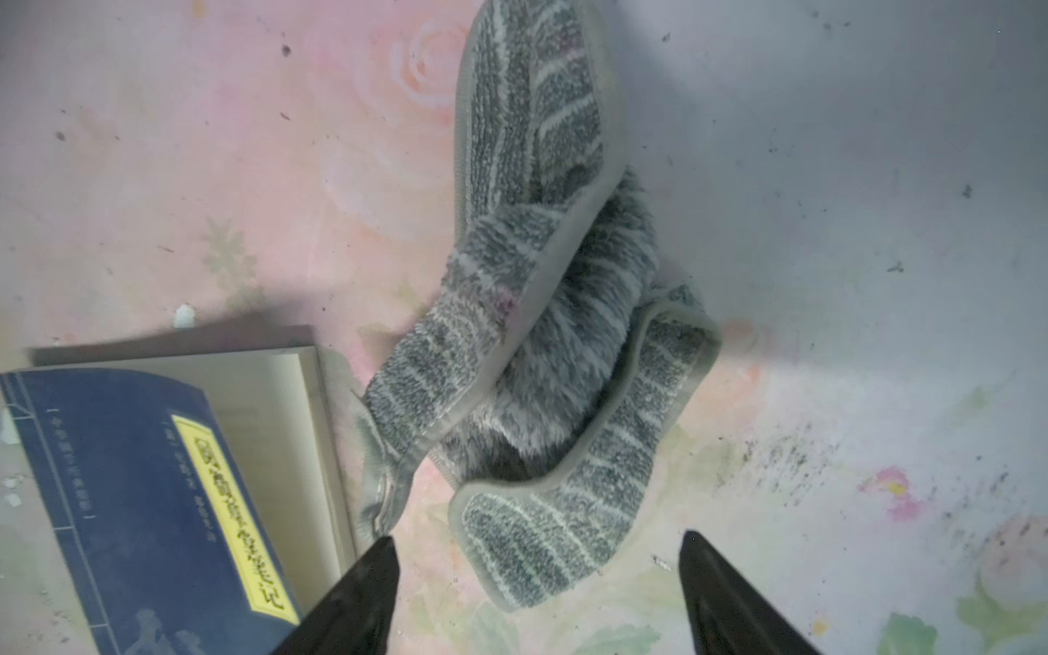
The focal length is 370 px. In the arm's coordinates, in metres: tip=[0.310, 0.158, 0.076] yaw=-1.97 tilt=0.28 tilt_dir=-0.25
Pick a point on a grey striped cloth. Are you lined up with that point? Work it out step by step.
Grey striped cloth: at (545, 340)
Where the gripper would land: (532, 431)
Offset right in the image ≈ 0.004 m
Offset up in the image ≈ 0.045 m
Image right, in the arm's axes = (cos(yaw), sin(yaw)) = (cos(-1.97), sin(-1.97)) = (-0.389, -0.921)
Image up, in the arm's axes = (-sin(yaw), cos(yaw)) = (0.921, -0.389)
Move = offset right × image right + offset up × image up = 0.004 × (-0.389, -0.921) + 0.045 × (0.921, -0.389) = (0.040, -0.021) m
Target = tip + move = (0.310, 0.158) + (0.040, -0.021) = (0.350, 0.137) m
Distance to move = √(0.040² + (-0.021)²) = 0.045 m
Lined up (within 0.02 m)? 0.045 ≥ 0.02, so no
